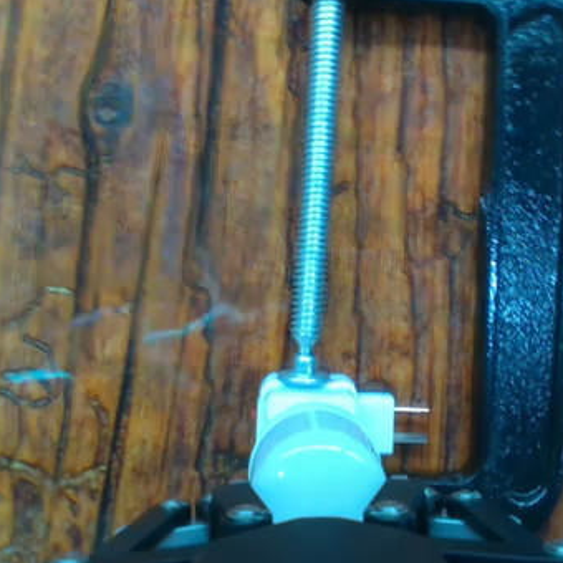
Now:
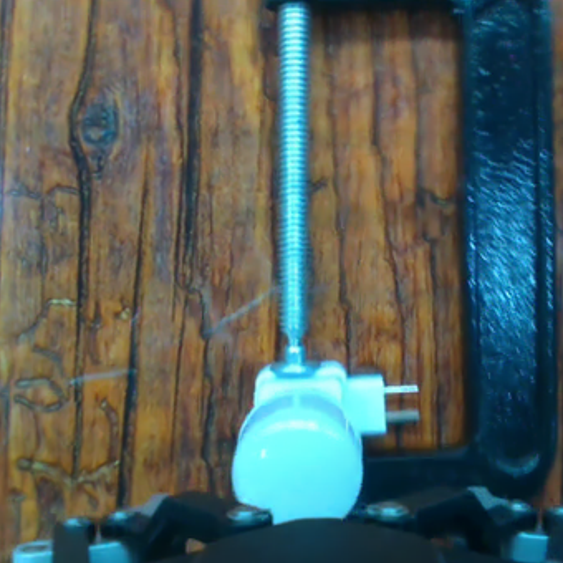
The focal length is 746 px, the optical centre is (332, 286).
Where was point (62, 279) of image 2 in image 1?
[60, 265]
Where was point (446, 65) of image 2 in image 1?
[475, 76]
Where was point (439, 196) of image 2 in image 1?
[462, 209]
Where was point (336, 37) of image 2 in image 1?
[367, 37]
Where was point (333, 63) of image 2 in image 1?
[362, 64]
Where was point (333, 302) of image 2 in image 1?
[346, 311]
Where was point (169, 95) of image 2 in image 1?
[189, 81]
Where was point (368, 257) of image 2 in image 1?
[385, 268]
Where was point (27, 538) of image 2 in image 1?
[0, 543]
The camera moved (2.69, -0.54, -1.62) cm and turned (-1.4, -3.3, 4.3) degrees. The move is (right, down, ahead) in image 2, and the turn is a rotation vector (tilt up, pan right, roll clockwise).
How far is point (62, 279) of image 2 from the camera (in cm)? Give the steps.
In image 1: (60, 265)
Lens distortion: small
Corrected for the turn = (60, 265) rotated by (1.4, 3.3, -4.3) degrees = (106, 266)
Shift in x = 106 - 62 = 44 px
Pixels from centre = 106 - 332 = -226 px
Depth = (focal length · move right - pixels from centre · move ahead) / shift = (746 · 2.69 - (-226) · (-1.62)) / 44 = (2006.74 - 366.12) / 44 = 1640.62 / 44 = 37.3 cm
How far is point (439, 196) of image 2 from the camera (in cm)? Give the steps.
In image 1: (462, 209)
Lens distortion: small
Corrected for the turn = (462, 209) rotated by (1.4, 3.3, -4.3) degrees = (500, 178)
Shift in x = 500 - 439 = 61 px
Pixels from centre = 500 - 332 = 168 px
Depth = (focal length · move right - pixels from centre · move ahead) / shift = (746 · 2.69 - 168 · (-1.62)) / 61 = (2006.74 - (-272.16)) / 61 = 2278.9 / 61 = 37.4 cm
